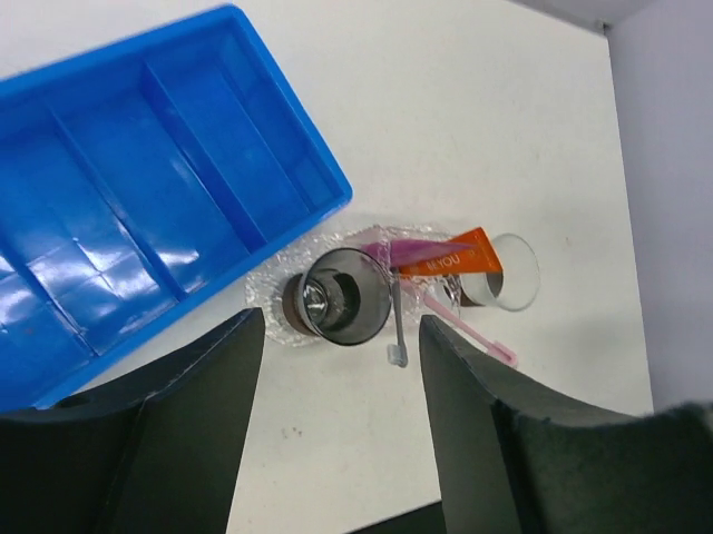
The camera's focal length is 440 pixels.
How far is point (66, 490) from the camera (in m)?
0.057
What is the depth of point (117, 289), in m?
0.379
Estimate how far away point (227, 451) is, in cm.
11.4
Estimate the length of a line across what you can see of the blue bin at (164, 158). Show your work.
True size ≈ 19.5 cm
Edges: (34, 71), (185, 312)
Apparent size = √((185 - 34)² + (312 - 71)²) = 284 px
